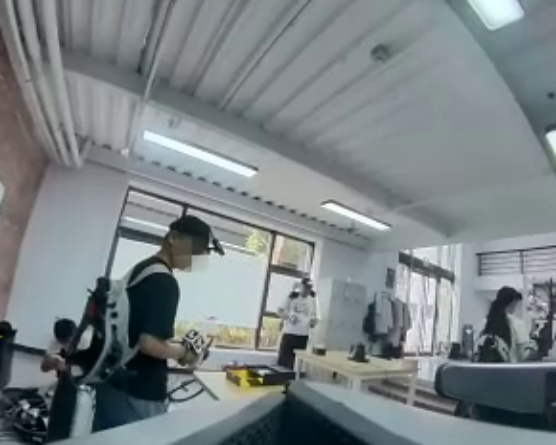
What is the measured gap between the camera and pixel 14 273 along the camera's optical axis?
2.781 m

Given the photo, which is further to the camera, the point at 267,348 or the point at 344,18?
the point at 267,348

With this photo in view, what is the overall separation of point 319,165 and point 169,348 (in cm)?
249.6

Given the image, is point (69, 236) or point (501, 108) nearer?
point (501, 108)

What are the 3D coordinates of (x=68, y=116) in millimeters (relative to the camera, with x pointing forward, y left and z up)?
(2246, 1885, 991)

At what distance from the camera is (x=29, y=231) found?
9.884ft

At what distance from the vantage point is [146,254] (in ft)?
13.190

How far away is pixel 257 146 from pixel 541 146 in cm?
248.2

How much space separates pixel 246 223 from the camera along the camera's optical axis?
4.772 meters

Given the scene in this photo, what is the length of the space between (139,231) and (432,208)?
424.1 centimetres

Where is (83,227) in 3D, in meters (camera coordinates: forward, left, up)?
(3.446, 2.576, -0.027)

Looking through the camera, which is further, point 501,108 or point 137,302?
point 501,108

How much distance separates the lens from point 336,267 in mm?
5264

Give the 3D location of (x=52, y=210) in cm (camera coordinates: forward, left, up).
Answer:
(322.4, 290.1, 20.8)

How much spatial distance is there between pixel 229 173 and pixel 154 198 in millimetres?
1230

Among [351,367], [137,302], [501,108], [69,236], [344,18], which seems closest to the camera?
[137,302]

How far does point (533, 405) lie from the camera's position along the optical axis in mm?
123

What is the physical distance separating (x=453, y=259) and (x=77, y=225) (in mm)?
6389

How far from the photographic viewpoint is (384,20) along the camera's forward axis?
1.508 meters

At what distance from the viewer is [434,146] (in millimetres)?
2587

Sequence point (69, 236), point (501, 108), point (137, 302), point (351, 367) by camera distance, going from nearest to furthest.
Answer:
point (137, 302), point (501, 108), point (351, 367), point (69, 236)

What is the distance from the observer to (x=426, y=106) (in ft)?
6.912

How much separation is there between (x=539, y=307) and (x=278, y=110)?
374.5cm
